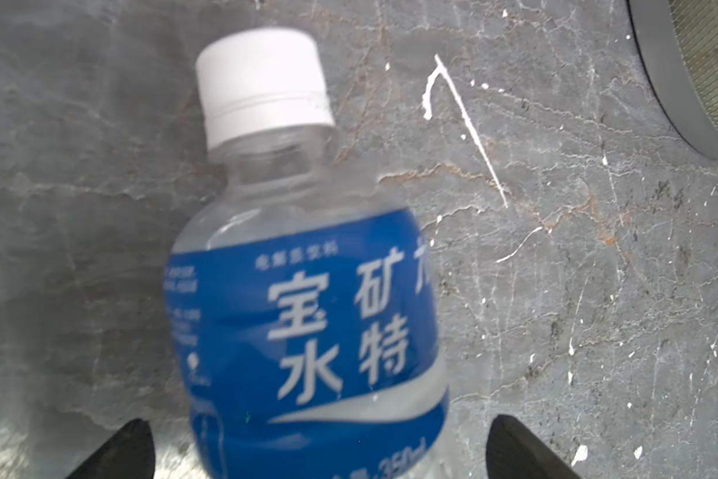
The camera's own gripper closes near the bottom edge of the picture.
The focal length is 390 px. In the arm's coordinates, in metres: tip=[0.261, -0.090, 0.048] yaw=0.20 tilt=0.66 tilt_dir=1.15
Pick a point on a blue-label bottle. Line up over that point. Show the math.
Blue-label bottle: at (303, 327)
Where the gripper would land: (320, 448)
Error right in the picture ≈ -0.014 m
Error up in the picture ≈ 0.032 m
Picture right, in the arm's axes = (cos(yaw), sin(yaw)) = (cos(0.20), sin(0.20)) = (0.980, 0.199)
Picture up, in the arm's axes = (-sin(yaw), cos(yaw)) = (-0.199, 0.980)
Move = error right × picture right + error up × picture up = -0.014 × (0.980, 0.199) + 0.032 × (-0.199, 0.980) = (-0.020, 0.029) m
Target = tip + move = (0.261, -0.090) + (-0.020, 0.029) = (0.241, -0.061) m
Length of the move = √((-0.020)² + 0.029²) = 0.035 m
Lined up before moving (within 0.02 m)? 0.035 ≥ 0.02, so no
